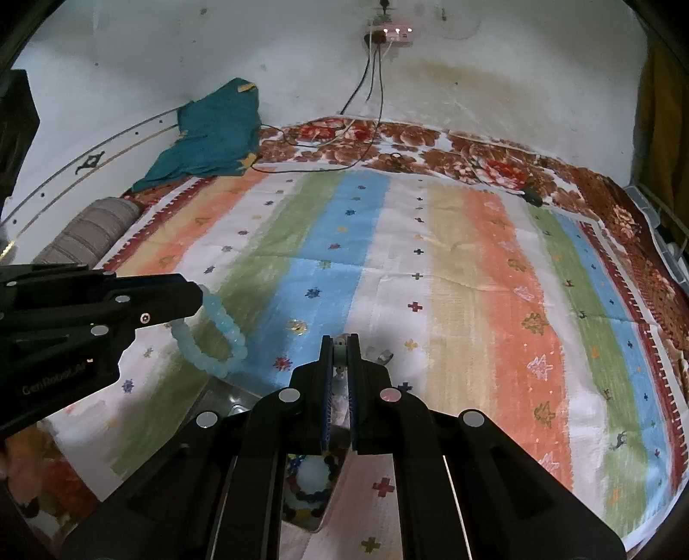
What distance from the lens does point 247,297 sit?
1.185 ft

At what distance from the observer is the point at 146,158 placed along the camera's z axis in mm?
777

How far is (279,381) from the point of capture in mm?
273

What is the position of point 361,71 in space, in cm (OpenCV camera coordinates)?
(6.3, -75.8, 73.3)

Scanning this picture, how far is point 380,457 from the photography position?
0.205 meters

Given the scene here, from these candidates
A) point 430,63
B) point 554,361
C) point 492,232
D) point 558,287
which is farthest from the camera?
point 430,63

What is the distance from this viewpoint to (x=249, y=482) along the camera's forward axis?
0.043m

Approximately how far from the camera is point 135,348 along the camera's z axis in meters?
0.279

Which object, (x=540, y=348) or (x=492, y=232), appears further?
(x=492, y=232)

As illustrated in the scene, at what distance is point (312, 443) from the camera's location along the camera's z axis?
0.210 ft

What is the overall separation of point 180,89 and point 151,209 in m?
0.776

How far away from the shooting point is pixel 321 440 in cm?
6.5

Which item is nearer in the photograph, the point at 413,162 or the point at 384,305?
the point at 384,305

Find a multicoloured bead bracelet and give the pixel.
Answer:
(308, 486)

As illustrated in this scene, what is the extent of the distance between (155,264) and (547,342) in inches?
26.63

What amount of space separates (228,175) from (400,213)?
1.746 feet

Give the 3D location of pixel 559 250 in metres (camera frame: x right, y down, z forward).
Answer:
(0.478, -0.070, 0.442)

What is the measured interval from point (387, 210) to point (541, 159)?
0.736 m
